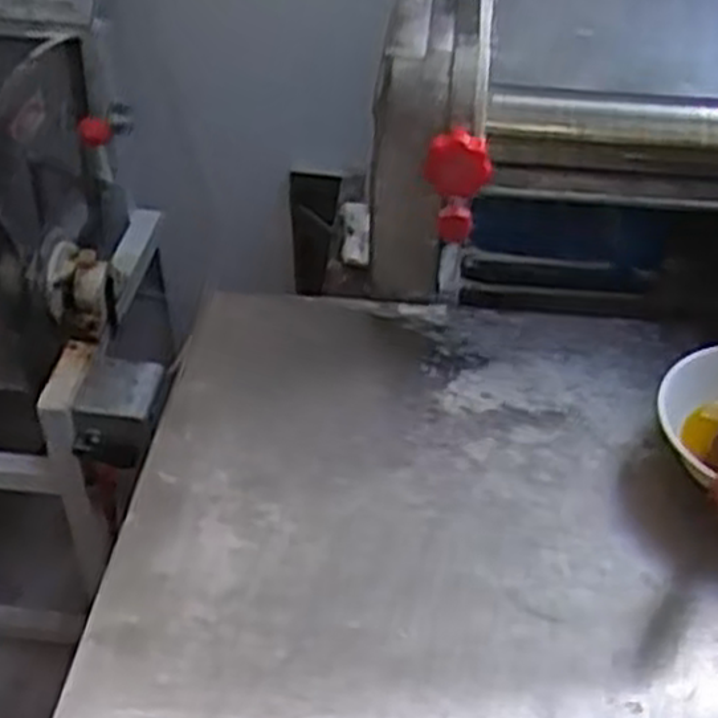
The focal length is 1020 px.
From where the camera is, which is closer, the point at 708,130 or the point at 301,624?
the point at 301,624

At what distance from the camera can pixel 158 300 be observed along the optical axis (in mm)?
1325

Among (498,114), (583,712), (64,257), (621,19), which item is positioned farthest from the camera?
(64,257)

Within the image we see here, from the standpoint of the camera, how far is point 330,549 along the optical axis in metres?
0.633

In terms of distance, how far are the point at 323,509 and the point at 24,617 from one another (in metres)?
0.852

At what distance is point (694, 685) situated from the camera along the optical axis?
1.829ft

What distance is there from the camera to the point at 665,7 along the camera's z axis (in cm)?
83.9

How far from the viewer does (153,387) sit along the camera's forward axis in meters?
1.132

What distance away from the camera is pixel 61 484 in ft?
3.884

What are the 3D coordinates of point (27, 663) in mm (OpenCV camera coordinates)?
(-433, 400, 1364)

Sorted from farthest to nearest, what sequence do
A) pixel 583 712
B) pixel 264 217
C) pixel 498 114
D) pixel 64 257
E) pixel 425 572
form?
pixel 264 217 → pixel 64 257 → pixel 498 114 → pixel 425 572 → pixel 583 712

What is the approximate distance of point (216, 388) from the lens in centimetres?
72.9

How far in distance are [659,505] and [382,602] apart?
0.652 ft

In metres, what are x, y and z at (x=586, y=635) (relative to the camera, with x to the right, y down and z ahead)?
(0.133, 0.162, 0.584)

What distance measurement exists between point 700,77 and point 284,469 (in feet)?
1.526

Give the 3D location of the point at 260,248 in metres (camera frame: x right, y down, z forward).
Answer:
(-0.145, -0.163, 1.550)

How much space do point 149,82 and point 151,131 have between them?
7.4 centimetres

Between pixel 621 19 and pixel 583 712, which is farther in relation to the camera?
pixel 621 19

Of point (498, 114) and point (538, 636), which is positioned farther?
point (498, 114)

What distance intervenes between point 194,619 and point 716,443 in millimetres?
350

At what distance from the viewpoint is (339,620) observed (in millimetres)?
591

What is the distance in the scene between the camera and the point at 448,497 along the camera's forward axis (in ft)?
2.183

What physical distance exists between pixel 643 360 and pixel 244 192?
2.829ft
